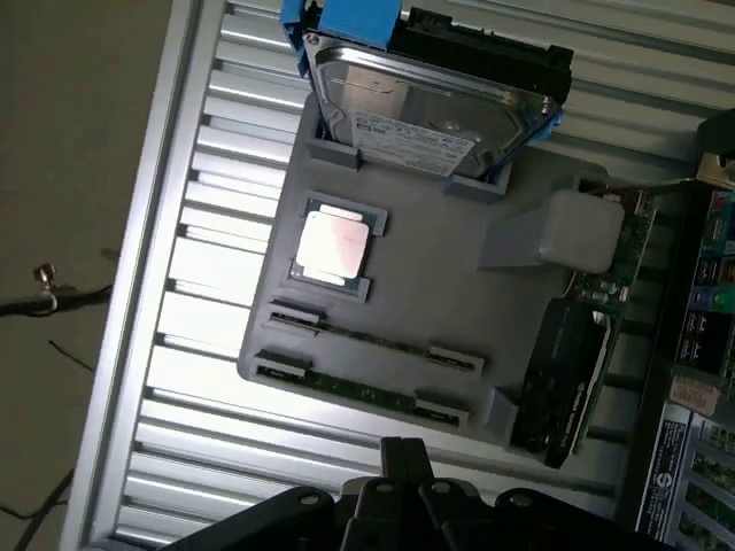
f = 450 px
Question: Could you estimate how far the spot at pixel x=245, y=528 is from the camera?
(1) 9 cm
(2) 5 cm
Answer: (1)

Question: Give me the depth of the spot at pixel x=451, y=387.
(1) 235 cm
(2) 120 cm
(3) 31 cm
(4) 61 cm
Answer: (3)

Question: Say the depth of the spot at pixel x=673, y=363.
(1) 15 cm
(2) 8 cm
(3) 30 cm
(4) 60 cm
Answer: (3)

